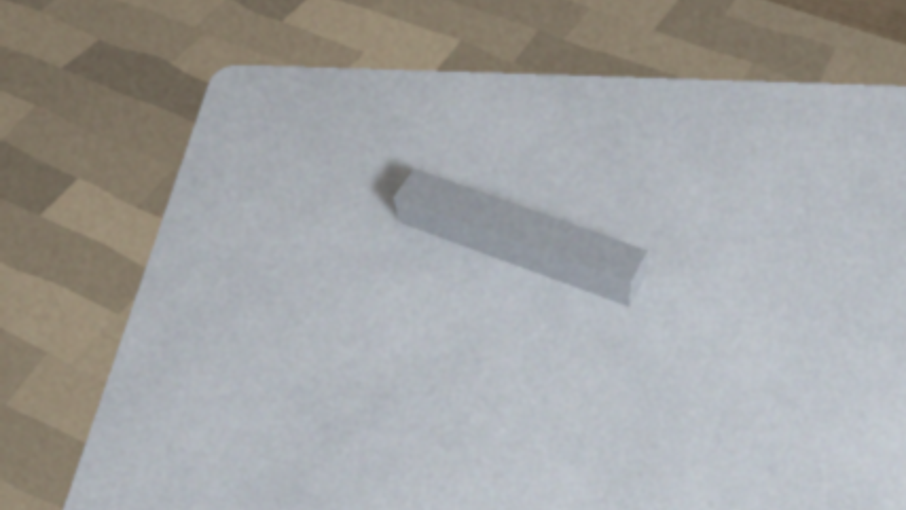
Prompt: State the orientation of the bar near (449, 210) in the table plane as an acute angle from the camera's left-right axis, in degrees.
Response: Approx. 28°

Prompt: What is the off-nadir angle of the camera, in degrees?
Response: Approx. 38°

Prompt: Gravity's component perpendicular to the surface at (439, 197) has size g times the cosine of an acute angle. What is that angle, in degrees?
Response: Approx. 0°

